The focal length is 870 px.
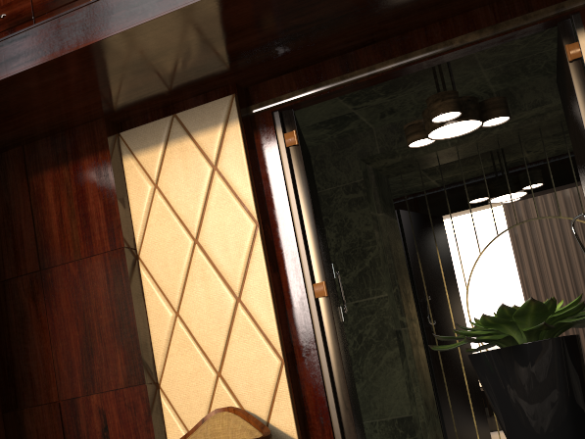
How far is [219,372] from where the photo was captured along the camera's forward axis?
12.0 feet

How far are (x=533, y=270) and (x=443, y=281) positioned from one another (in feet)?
1.68

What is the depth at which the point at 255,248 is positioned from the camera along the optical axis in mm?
3671

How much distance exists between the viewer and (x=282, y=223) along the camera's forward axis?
12.4ft

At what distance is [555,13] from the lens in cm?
349

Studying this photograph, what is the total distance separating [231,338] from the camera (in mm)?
3646

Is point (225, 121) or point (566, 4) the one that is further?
point (225, 121)

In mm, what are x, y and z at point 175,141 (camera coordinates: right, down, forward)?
(-519, -346, 3868)

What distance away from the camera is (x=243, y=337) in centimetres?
363

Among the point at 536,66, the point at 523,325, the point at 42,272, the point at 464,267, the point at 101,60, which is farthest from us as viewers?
the point at 464,267

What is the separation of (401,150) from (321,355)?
1.91 metres

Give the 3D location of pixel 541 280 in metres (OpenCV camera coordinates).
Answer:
(1.42, 0.36, 5.11)

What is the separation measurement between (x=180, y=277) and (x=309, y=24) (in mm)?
1190

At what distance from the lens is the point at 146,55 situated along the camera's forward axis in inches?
133

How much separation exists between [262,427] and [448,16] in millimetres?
1808

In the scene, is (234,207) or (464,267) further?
(464,267)

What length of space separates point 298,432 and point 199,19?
167cm

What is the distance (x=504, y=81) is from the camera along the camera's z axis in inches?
192

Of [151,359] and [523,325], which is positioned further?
[151,359]

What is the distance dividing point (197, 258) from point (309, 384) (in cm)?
72

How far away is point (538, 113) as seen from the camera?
5.02m

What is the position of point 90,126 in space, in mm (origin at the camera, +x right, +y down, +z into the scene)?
(-919, -423, 3931)

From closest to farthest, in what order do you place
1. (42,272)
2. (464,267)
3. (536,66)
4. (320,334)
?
(320,334)
(42,272)
(536,66)
(464,267)
